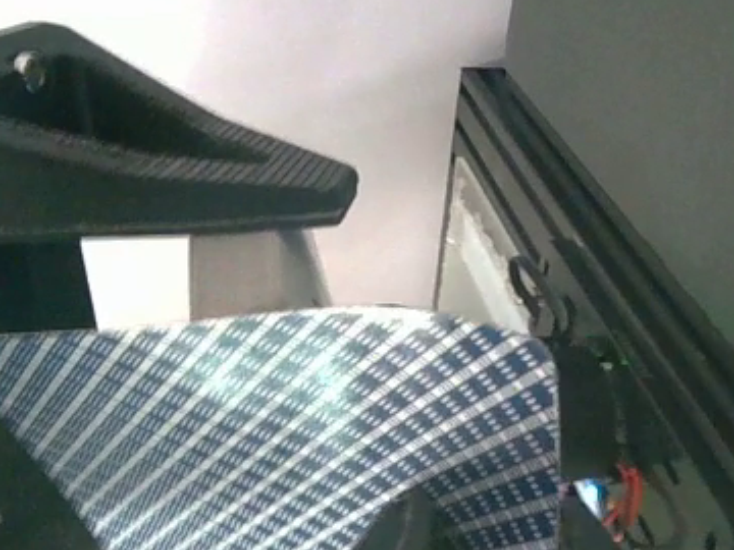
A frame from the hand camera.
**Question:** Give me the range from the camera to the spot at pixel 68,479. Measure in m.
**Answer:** Measured from the camera, the spot at pixel 68,479 is 0.136 m away.

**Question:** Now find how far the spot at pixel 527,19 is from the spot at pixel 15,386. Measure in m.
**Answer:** A straight line from the spot at pixel 15,386 to the spot at pixel 527,19 would be 0.407 m long.

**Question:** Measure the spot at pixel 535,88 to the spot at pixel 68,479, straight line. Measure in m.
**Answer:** The straight-line distance between the spot at pixel 535,88 and the spot at pixel 68,479 is 0.386 m.

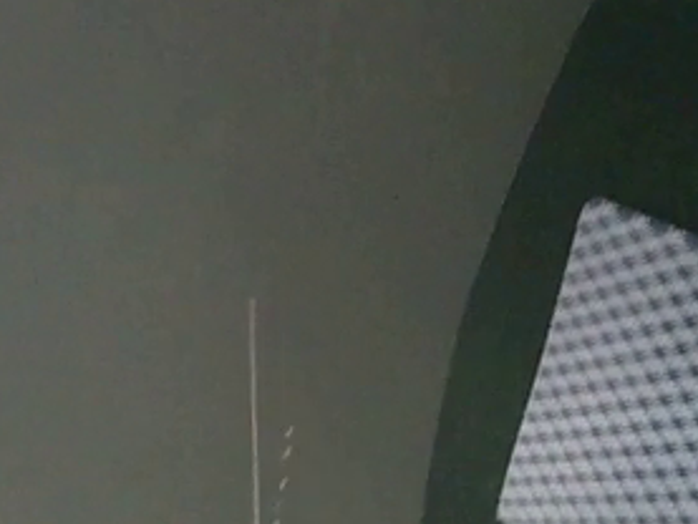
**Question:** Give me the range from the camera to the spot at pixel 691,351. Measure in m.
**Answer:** Measured from the camera, the spot at pixel 691,351 is 0.151 m away.

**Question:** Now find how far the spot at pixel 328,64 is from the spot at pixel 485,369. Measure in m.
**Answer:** A straight line from the spot at pixel 485,369 to the spot at pixel 328,64 would be 0.079 m long.

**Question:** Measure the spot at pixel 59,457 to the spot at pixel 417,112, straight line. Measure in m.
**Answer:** The straight-line distance between the spot at pixel 59,457 and the spot at pixel 417,112 is 0.241 m.

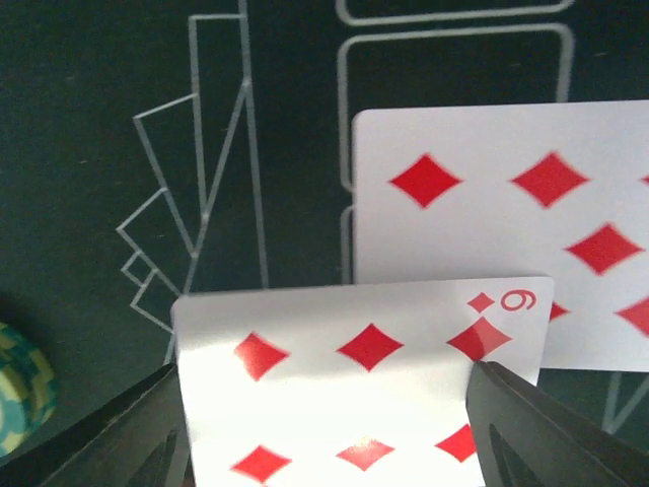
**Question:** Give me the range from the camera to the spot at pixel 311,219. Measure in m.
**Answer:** Measured from the camera, the spot at pixel 311,219 is 0.095 m away.

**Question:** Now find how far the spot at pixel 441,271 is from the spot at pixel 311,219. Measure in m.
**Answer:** A straight line from the spot at pixel 311,219 to the spot at pixel 441,271 would be 0.033 m long.

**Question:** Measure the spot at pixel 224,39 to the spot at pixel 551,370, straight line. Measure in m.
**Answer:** The straight-line distance between the spot at pixel 224,39 and the spot at pixel 551,370 is 0.110 m.

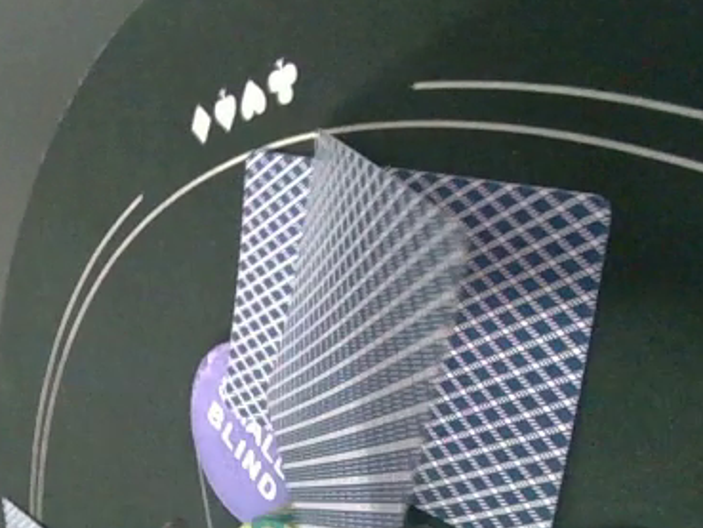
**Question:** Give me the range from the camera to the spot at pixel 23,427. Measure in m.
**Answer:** Measured from the camera, the spot at pixel 23,427 is 0.291 m away.

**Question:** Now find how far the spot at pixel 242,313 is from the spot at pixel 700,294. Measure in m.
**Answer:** A straight line from the spot at pixel 700,294 to the spot at pixel 242,313 would be 0.101 m long.

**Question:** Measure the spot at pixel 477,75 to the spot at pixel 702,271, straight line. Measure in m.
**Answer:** The straight-line distance between the spot at pixel 477,75 and the spot at pixel 702,271 is 0.048 m.

